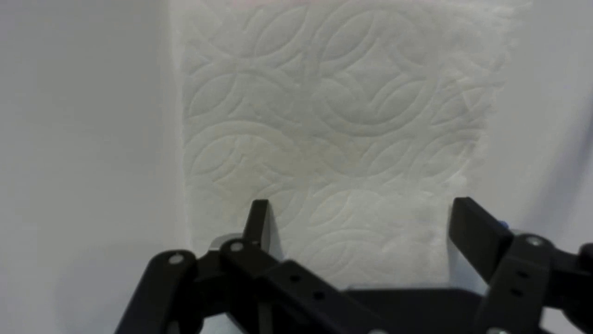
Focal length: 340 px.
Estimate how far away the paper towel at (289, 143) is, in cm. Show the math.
Physical span ≈ 13.9 cm
Edges: (183, 143), (478, 143)
Apparent span = 478 - 183 = 295 px
Depth = focal length · physical span / apparent span = 340 · 13.9 / 295 = 16.0 cm
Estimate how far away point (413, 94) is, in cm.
15.2
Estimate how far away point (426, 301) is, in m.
0.090
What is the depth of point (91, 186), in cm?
16.0
